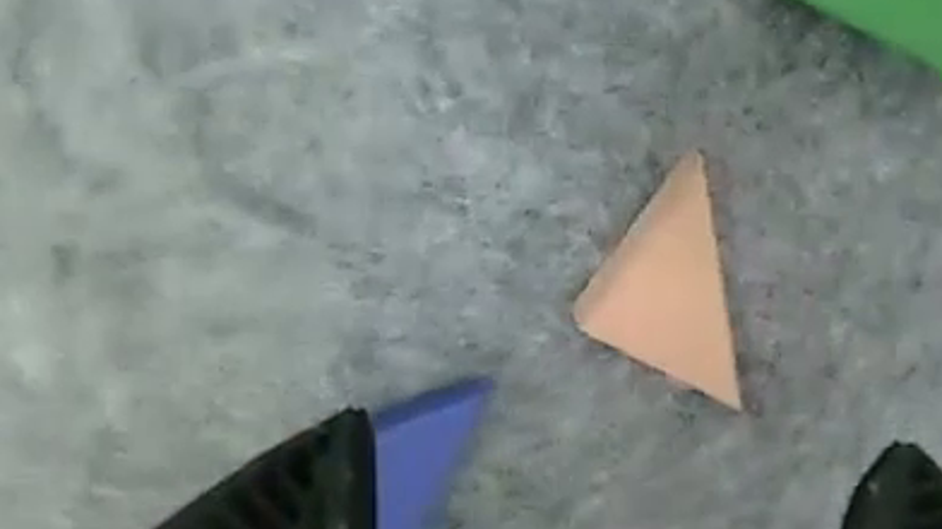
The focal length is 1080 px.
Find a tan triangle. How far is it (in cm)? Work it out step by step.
Position in the image: (652, 304)
Edges: (575, 303), (722, 280)
Span in pixels = sqrt((722 - 575)^2 + (303 - 280)^2) = 149 px
Physical span: about 2.6 cm
Distance = focal length * physical span / span in pixels = 1080 * 2.6 / 149 = 18.8 cm
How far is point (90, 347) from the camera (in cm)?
19.1
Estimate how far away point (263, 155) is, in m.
0.181
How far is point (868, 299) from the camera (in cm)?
19.7
